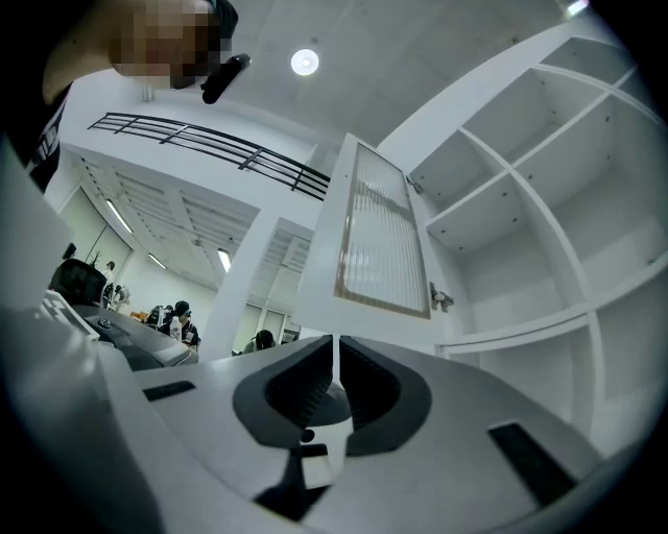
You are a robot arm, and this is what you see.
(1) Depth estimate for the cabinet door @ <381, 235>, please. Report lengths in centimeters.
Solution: About 30.1 cm.
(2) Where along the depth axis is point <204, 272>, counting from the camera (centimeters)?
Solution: I'd say 383.8 cm.
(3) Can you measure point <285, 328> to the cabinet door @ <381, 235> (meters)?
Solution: Straight line: 6.897 m.
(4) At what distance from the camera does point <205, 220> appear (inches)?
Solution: Estimated at 86.0 in.
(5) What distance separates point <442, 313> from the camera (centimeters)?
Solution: It's roughly 29.5 cm from the lens.
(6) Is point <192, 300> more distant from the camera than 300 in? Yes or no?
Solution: no
